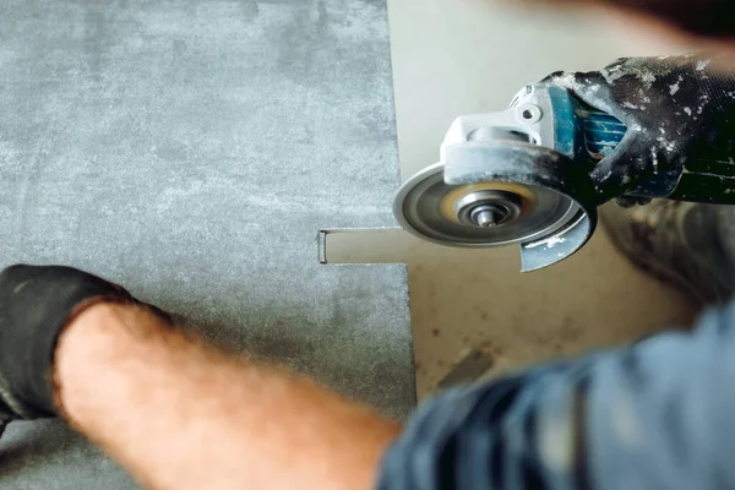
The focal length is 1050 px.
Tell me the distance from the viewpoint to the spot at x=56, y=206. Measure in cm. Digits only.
71.8
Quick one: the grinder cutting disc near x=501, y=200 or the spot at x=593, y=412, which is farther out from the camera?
grinder cutting disc near x=501, y=200
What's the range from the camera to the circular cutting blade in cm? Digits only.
70.8
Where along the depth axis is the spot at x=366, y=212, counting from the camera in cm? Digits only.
74.4
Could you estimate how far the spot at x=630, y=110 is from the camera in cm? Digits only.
65.7
